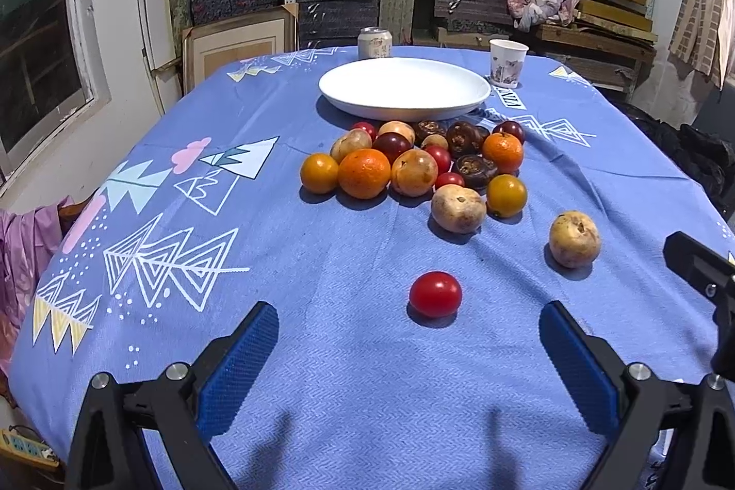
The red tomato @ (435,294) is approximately 3.4 cm in width.
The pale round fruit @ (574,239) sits 21.9 cm from the camera.
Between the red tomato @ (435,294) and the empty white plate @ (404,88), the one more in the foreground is the red tomato.
